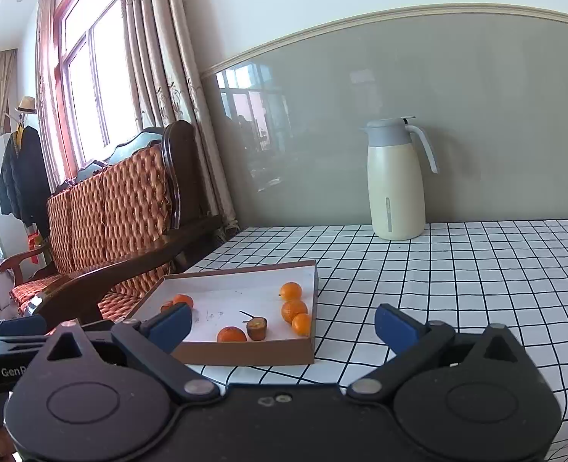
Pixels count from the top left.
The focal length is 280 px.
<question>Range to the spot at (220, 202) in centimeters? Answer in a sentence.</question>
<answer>Its depth is about 95.8cm.</answer>
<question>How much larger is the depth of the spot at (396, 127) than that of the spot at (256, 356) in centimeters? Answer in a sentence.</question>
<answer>The spot at (396, 127) sits 20.1cm further back.</answer>
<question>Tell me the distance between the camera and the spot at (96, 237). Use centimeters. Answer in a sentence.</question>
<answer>It's 113.0cm away.</answer>
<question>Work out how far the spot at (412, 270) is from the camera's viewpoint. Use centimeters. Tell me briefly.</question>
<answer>About 49.7cm from the camera.</answer>
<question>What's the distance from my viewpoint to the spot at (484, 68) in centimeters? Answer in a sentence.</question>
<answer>The depth is 48.4cm.</answer>
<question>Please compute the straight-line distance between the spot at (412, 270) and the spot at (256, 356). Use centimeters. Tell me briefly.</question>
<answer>~32.9cm</answer>
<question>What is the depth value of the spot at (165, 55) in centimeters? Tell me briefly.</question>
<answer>Maybe 79.8cm.</answer>
